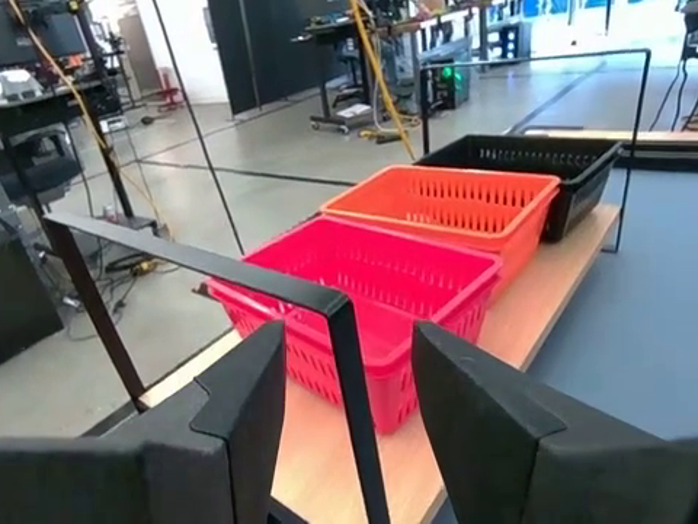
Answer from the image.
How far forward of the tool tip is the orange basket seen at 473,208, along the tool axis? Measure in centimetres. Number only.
32.5
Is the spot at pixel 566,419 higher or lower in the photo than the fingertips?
Lower.
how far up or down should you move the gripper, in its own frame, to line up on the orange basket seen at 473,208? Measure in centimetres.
down by 4.2
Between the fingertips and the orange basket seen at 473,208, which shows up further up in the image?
The orange basket seen at 473,208.
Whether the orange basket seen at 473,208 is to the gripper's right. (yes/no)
Yes.
